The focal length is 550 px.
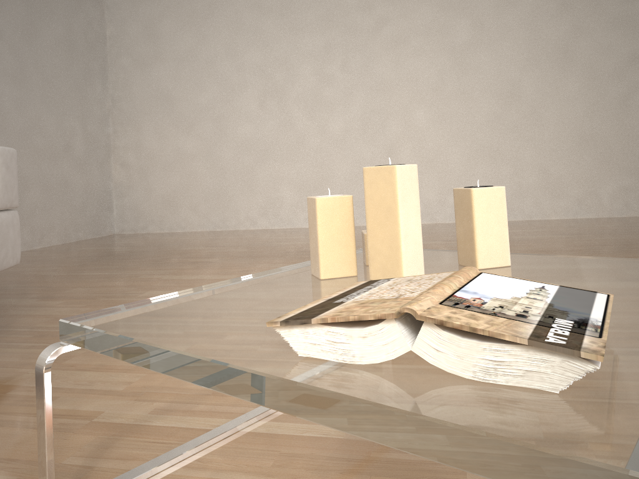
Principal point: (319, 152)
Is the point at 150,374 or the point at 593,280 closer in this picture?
the point at 593,280

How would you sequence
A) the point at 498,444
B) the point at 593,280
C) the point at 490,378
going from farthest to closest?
1. the point at 593,280
2. the point at 490,378
3. the point at 498,444

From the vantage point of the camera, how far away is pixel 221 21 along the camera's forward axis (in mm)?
4914

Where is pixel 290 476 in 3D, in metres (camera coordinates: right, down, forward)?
(-0.04, 0.46, 0.77)

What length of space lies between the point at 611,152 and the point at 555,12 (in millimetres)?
1140

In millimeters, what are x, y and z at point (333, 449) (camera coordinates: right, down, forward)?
(22, 459, 843)

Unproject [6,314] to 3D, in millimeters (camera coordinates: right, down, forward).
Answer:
(-1107, 575, 1933)

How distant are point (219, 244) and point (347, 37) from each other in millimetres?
2025

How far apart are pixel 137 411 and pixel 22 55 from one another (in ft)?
12.8

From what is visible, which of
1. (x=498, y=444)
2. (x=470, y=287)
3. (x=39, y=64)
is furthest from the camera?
(x=39, y=64)

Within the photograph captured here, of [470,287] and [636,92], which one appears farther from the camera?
[636,92]

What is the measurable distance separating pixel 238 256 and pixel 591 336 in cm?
278

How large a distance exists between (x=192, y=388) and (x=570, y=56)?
391 centimetres

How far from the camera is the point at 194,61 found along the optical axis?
4.97 meters

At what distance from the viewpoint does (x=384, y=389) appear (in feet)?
1.41

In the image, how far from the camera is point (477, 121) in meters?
4.31

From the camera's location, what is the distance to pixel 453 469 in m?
0.77

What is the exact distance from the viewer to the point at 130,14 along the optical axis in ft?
16.9

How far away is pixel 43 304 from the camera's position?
2069 mm

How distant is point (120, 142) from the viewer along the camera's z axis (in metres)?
5.15

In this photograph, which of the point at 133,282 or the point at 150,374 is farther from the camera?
the point at 133,282

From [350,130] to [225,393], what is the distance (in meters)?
4.10

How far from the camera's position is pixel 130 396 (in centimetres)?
111
